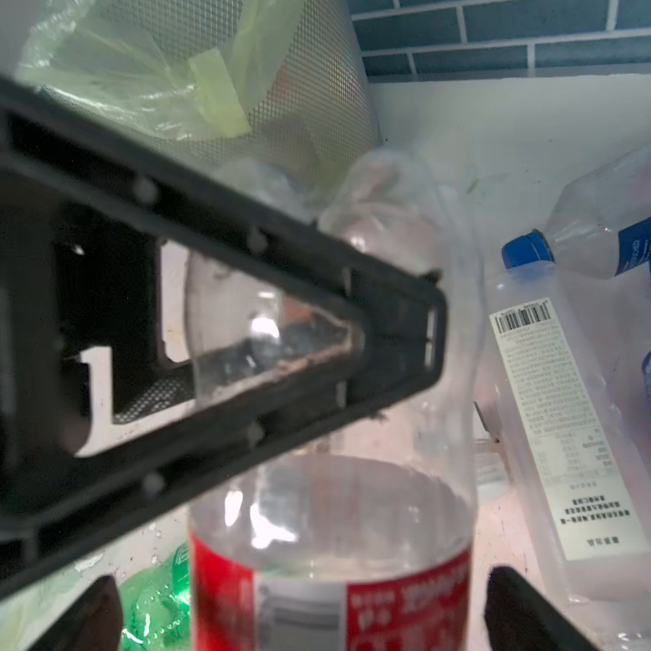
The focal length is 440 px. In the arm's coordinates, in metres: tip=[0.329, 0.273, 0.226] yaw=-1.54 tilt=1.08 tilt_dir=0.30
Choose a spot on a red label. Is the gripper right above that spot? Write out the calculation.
Red label: at (402, 618)
Spot straight below the gripper: (294, 594)
Error right in the image ≈ 0.026 m
Error up in the image ≈ -0.005 m
Image right, in the arm's axes = (cos(yaw), sin(yaw)) = (cos(-1.54), sin(-1.54)) = (0.031, -1.000)
Image up, in the arm's axes = (-sin(yaw), cos(yaw)) = (1.000, 0.031)
Move = error right × image right + error up × image up = 0.026 × (0.031, -1.000) + (-0.005) × (1.000, 0.031) = (-0.004, -0.026) m
New position = tip + move = (0.329, 0.273) + (-0.004, -0.026) = (0.325, 0.247) m
Distance to move = √((-0.004)² + (-0.026)²) = 0.026 m
Lined up (within 0.02 m)? 0.026 ≥ 0.02, so no
